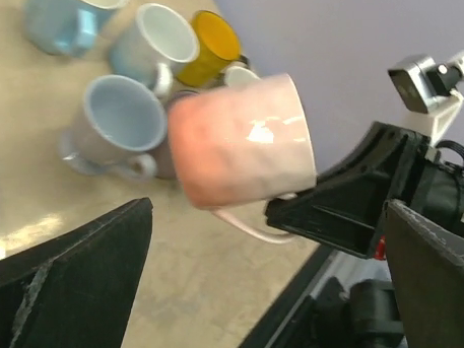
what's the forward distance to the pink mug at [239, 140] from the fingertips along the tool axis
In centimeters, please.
approximately 9.1 centimeters
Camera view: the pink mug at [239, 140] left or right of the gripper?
left
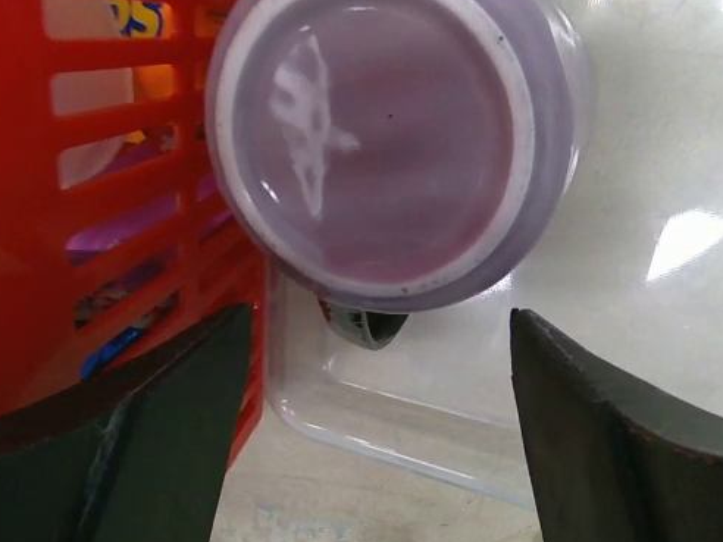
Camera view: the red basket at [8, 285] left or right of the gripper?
left
